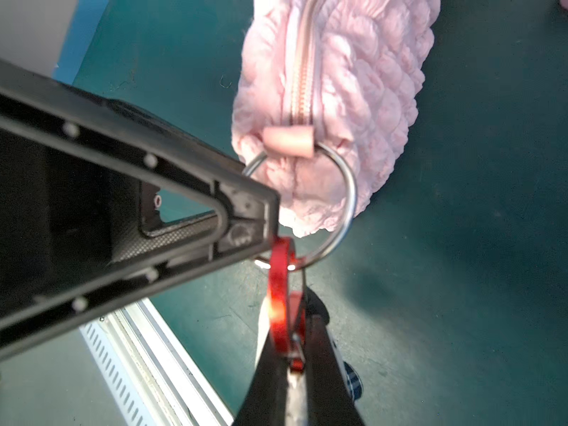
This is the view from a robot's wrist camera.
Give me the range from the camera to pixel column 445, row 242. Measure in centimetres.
19.9
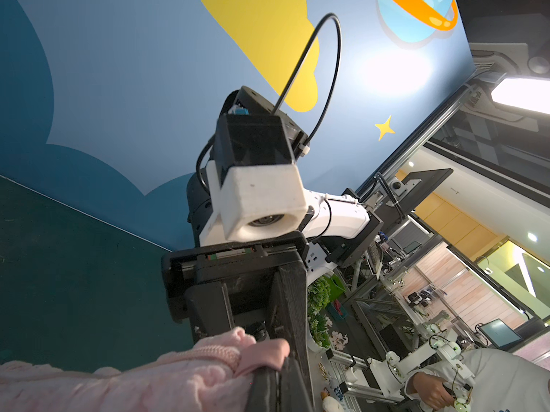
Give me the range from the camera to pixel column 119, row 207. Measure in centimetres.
63.6
